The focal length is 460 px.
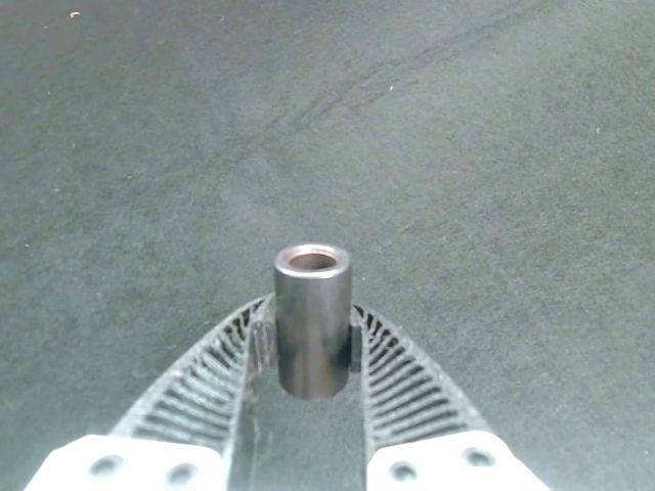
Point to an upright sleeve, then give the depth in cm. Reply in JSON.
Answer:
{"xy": [312, 318], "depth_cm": 11.0}

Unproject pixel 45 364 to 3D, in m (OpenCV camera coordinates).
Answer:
(-0.107, 0.049, 0.180)

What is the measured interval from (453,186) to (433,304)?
5.6cm

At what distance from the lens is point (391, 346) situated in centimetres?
10.9

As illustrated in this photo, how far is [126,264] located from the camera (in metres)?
0.198

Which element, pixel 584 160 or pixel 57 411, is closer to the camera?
pixel 57 411

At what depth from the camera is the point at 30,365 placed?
18.0cm

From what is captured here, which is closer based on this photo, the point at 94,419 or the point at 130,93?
the point at 94,419

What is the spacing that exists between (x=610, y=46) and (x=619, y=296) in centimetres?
13.8

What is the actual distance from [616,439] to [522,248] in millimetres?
75

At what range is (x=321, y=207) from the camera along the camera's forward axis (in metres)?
0.206

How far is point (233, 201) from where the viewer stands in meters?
0.210

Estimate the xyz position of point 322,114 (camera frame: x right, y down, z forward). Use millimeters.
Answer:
(0, -62, 230)

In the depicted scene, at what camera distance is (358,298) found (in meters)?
0.186

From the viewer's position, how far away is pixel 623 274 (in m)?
0.184

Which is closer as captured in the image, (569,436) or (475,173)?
(569,436)

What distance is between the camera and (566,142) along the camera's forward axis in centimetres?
21.4

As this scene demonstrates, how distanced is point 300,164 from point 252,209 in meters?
0.032
